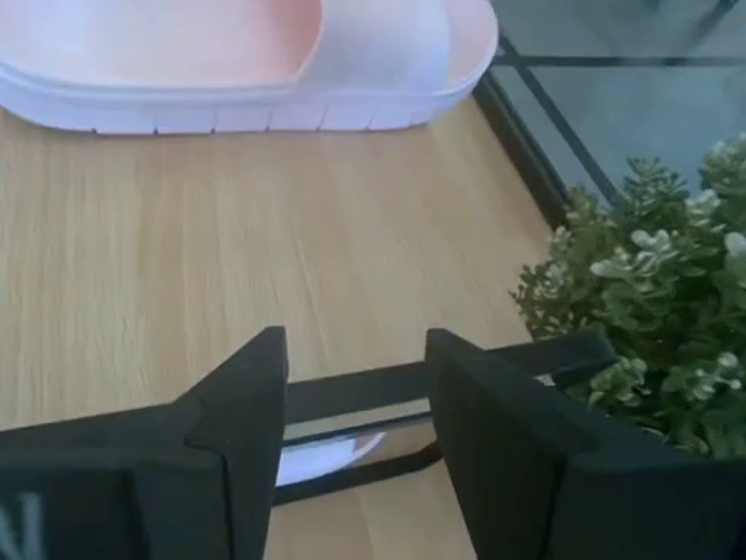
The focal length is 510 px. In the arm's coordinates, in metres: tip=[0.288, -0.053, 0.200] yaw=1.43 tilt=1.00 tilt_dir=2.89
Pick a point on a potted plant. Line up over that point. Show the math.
Potted plant: at (672, 269)
Spot straight below the gripper: (304, 450)
Error right in the image ~ 0.141 m
Error up in the image ~ 0.071 m
Image right, in the arm's axes = (cos(yaw), sin(yaw)) = (cos(1.43), sin(1.43)) = (0.140, 0.990)
Image up, in the arm's axes = (-sin(yaw), cos(yaw)) = (-0.990, 0.140)
Move = error right * image right + error up * image up = 0.141 * (0.140, 0.990) + 0.071 * (-0.990, 0.140) = (-0.051, 0.150) m
New position = tip + move = (0.288, -0.053) + (-0.051, 0.150) = (0.237, 0.097) m
Distance to move = sqrt((-0.051)**2 + 0.150**2) = 0.158 m
Lined up to begin with (within 0.02 m)? 0.158 >= 0.02, so no
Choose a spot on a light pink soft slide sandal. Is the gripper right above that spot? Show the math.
Light pink soft slide sandal: at (118, 67)
Spot straight below the gripper: (304, 450)
Error right in the image ~ -0.082 m
Error up in the image ~ 0.140 m
Image right, in the arm's axes = (cos(yaw), sin(yaw)) = (cos(1.43), sin(1.43)) = (0.140, 0.990)
Image up, in the arm's axes = (-sin(yaw), cos(yaw)) = (-0.990, 0.140)
Move = error right * image right + error up * image up = -0.082 * (0.140, 0.990) + 0.140 * (-0.990, 0.140) = (-0.150, -0.062) m
New position = tip + move = (0.288, -0.053) + (-0.150, -0.062) = (0.138, -0.115) m
Distance to move = sqrt((-0.150)**2 + (-0.062)**2) = 0.162 m
Lined up (within 0.02 m)? 0.162 >= 0.02, so no
